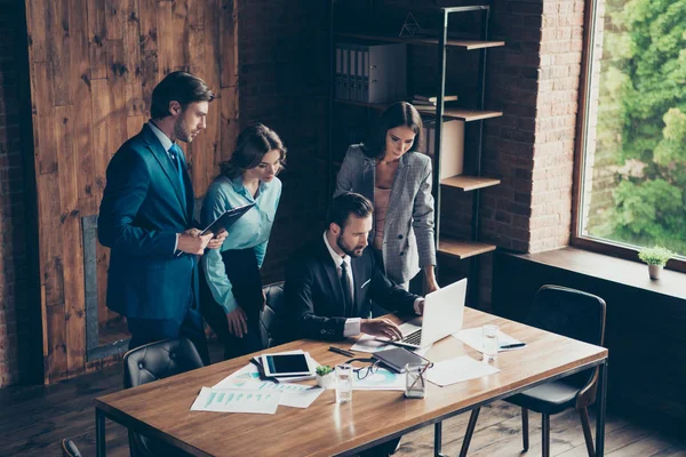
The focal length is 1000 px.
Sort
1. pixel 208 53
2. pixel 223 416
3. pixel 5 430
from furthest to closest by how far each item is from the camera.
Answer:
pixel 208 53 → pixel 5 430 → pixel 223 416

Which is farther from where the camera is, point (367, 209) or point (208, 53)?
point (208, 53)

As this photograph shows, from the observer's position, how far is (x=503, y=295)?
6.25 m

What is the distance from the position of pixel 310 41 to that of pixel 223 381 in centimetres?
361

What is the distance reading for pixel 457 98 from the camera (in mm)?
6324

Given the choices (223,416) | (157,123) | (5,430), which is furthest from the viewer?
(5,430)

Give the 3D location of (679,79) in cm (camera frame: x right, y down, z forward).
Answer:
(192, -85, 566)

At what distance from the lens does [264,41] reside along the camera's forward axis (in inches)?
264

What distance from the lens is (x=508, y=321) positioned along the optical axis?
4719 millimetres

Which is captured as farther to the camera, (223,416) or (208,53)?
(208,53)

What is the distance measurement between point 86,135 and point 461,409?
3077 millimetres

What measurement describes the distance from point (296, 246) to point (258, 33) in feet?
5.02

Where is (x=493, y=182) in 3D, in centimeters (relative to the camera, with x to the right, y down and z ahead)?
(92, -28, 611)

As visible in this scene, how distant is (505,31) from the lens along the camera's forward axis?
5.98 m

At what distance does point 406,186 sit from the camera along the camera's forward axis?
5.23 metres

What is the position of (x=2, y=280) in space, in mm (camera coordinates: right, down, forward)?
(-1973, 302, 5773)

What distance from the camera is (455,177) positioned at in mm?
6242

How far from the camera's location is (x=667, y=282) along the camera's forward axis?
555 centimetres

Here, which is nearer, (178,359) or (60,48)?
(178,359)

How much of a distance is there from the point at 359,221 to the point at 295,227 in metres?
2.75

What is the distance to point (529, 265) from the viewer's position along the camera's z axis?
19.8 ft

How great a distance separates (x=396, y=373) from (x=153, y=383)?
3.14ft

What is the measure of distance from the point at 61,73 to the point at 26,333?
156 cm
